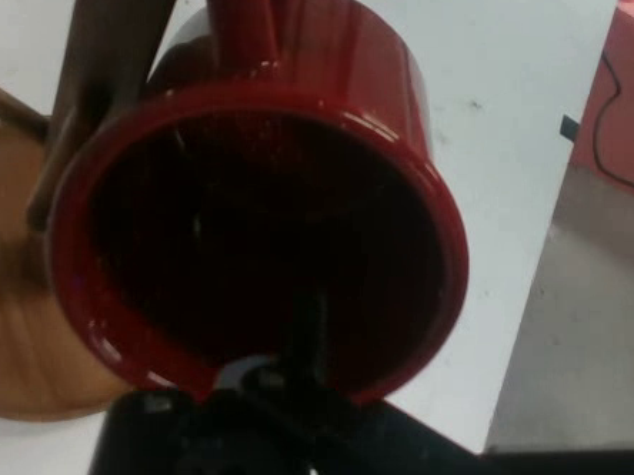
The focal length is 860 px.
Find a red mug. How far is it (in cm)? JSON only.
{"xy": [267, 176], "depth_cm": 29.3}
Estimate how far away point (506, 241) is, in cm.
53.7
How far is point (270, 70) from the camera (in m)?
0.195
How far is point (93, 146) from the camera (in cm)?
19.0
